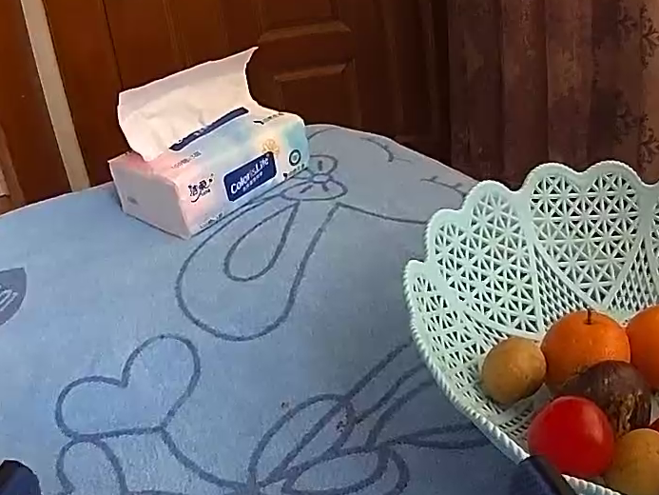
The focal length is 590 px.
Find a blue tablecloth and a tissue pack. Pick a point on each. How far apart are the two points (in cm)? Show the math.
Blue tablecloth: at (242, 335), depth ≈ 29.3 cm
Tissue pack: at (209, 164), depth ≈ 38.6 cm
Gap in the image plane ≈ 11.2 cm
Depth gap = 38.6 - 29.3 = 9.3 cm
Total distance = √(gap in the image plane² + depth gap²) = √(11.2² + 9.3²) = 14.6 cm
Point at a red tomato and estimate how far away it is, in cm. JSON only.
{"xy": [571, 435], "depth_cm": 16.1}
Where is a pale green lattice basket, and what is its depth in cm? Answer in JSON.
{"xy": [613, 230], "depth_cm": 27.1}
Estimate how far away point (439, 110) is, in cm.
117.3
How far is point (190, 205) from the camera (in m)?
0.384
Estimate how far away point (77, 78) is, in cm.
110.4
